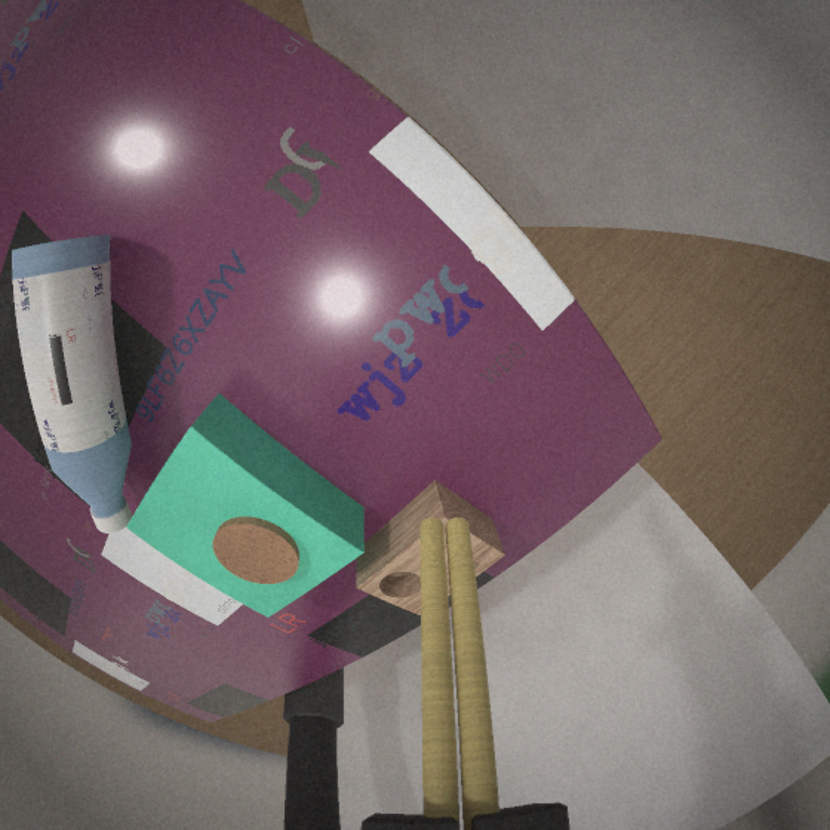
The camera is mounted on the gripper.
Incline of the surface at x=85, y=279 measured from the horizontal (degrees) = 72
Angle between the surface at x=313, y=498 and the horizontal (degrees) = 90
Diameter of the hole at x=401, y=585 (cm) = 3
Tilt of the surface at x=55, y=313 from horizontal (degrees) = 37
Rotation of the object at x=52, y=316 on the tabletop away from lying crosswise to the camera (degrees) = 82
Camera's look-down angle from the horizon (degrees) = 63
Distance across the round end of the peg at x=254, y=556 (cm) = 5
